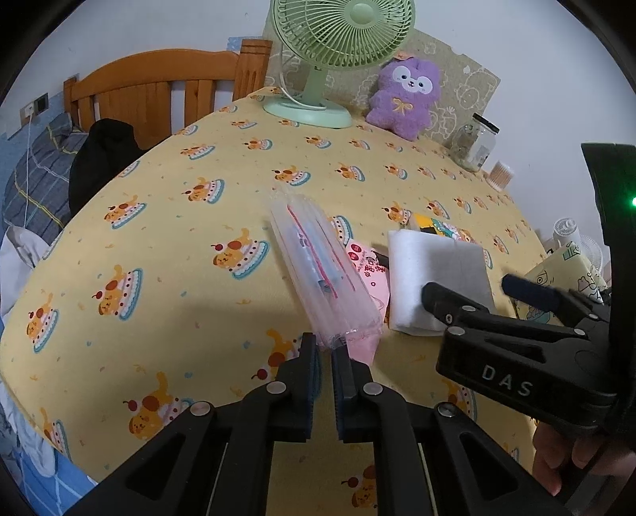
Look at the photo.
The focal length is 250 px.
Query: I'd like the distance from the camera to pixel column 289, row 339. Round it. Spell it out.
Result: thirteen centimetres
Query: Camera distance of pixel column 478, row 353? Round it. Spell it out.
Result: eight centimetres
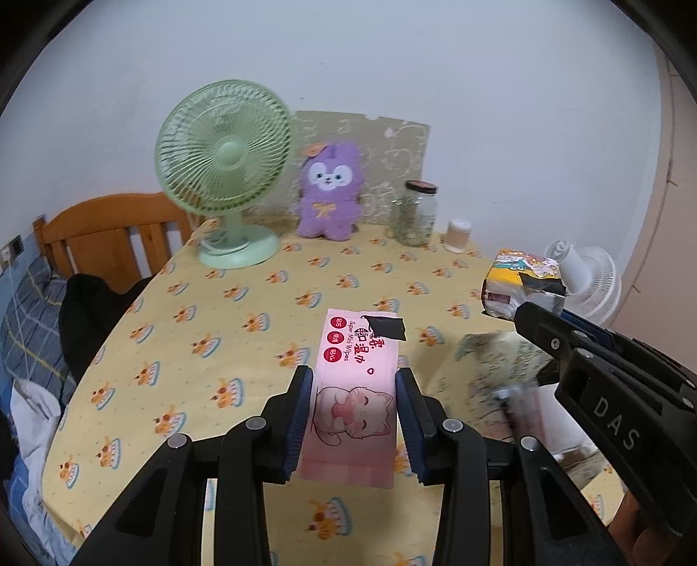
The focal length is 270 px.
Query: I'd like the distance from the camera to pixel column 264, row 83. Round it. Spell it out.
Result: forty-three centimetres
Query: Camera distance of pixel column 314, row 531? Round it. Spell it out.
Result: sixteen centimetres
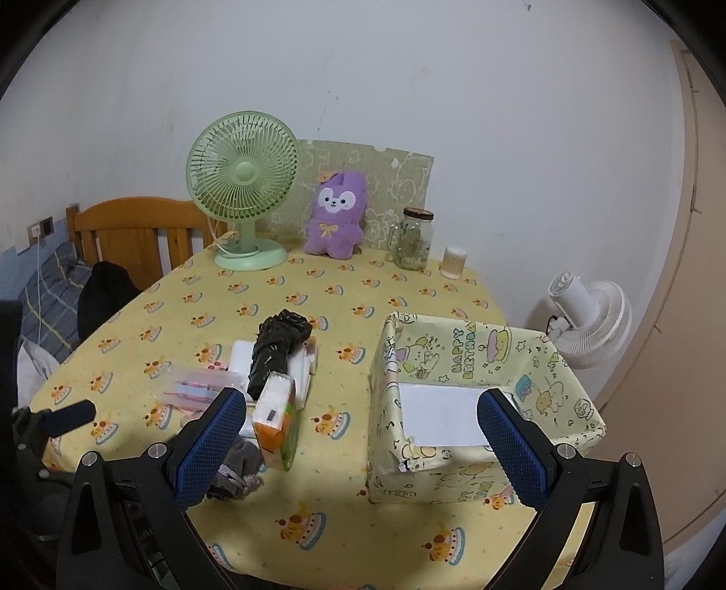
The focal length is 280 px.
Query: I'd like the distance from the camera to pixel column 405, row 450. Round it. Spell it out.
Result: fourteen centimetres
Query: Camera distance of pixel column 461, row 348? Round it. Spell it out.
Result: twenty-eight centimetres
